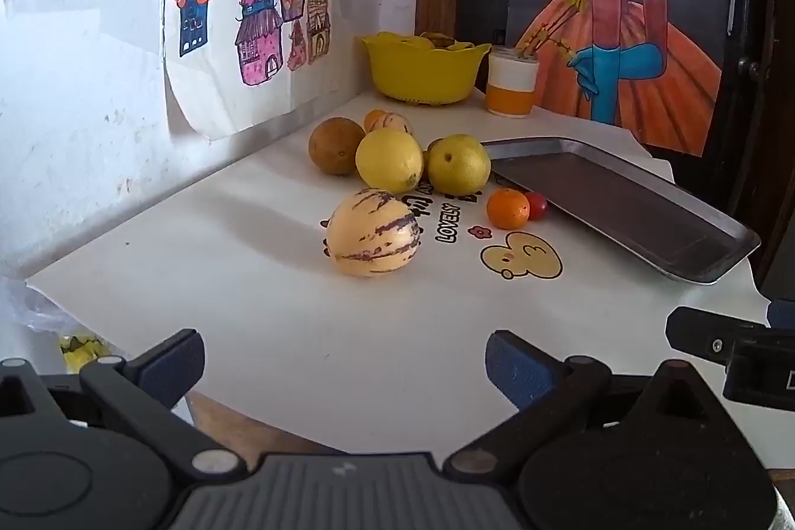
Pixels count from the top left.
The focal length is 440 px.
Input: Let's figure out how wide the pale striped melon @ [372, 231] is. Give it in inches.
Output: I'd put it at 2.0 in.
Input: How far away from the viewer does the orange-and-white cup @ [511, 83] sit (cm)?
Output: Roughly 61.8 cm.
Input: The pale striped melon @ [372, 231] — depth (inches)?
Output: It's about 9.3 in away.
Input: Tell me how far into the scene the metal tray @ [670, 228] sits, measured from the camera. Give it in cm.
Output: 32.7 cm.
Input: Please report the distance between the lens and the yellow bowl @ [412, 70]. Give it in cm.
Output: Close to 61.7 cm.
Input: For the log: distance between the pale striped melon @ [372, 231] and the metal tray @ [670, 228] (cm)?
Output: I'd say 30.0 cm.
